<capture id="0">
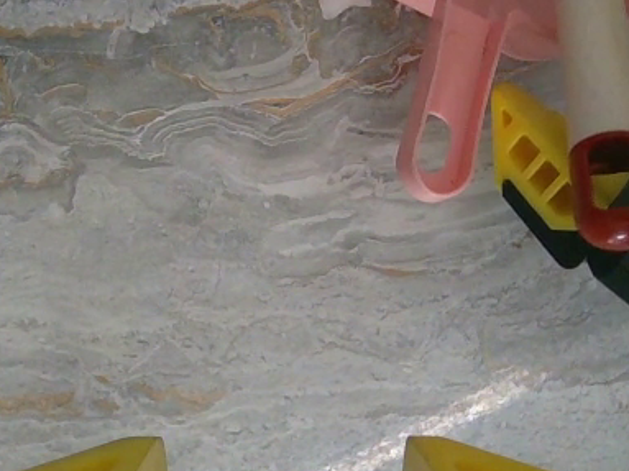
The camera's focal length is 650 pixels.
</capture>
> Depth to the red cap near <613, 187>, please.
0.180 m
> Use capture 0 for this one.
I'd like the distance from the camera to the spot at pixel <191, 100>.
0.241 m
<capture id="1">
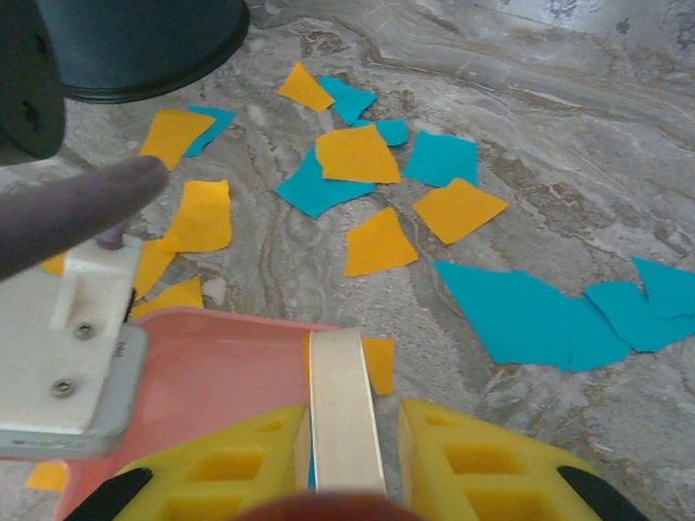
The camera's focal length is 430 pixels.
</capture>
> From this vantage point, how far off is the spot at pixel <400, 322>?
0.274 m
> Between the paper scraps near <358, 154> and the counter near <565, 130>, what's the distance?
0.174 m
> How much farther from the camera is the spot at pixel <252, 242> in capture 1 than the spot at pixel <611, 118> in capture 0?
0.131 m
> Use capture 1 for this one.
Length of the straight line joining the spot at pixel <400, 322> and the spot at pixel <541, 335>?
0.088 m
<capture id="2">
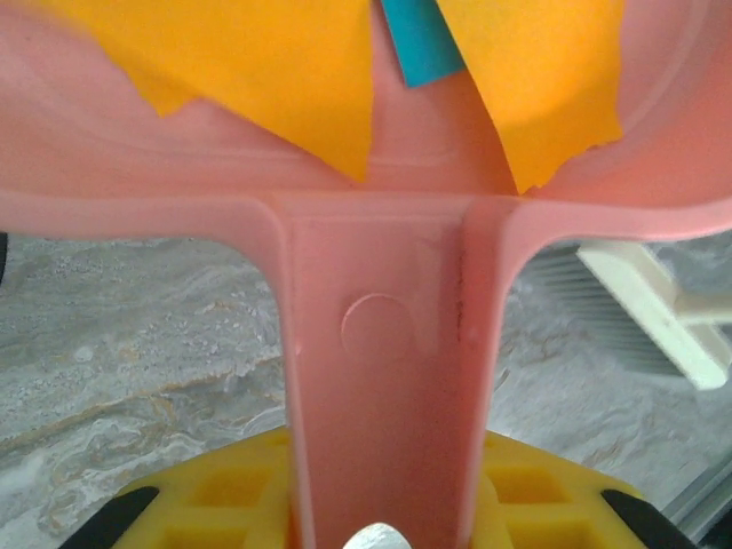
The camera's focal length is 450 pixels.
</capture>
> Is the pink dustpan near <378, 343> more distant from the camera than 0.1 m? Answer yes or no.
no
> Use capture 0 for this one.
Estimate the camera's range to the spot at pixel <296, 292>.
0.251 m
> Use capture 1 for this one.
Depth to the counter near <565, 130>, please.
0.352 m
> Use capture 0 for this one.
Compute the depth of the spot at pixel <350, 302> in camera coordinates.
0.257 m
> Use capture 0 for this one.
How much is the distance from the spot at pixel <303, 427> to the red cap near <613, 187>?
0.142 m
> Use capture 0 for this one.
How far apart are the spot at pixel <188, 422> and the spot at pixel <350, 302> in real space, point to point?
0.077 m
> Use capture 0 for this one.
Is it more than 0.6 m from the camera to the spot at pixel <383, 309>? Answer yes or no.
no
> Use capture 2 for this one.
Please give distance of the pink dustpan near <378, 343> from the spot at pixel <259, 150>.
0.046 m
